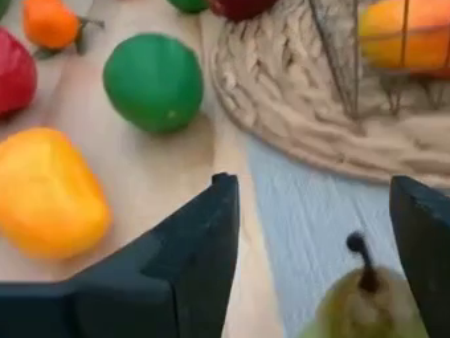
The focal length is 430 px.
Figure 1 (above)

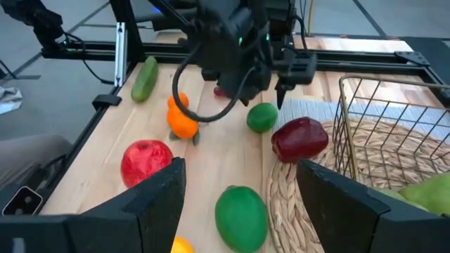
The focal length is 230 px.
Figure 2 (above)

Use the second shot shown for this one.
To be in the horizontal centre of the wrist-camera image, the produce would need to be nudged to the left.
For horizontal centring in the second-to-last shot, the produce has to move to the right.
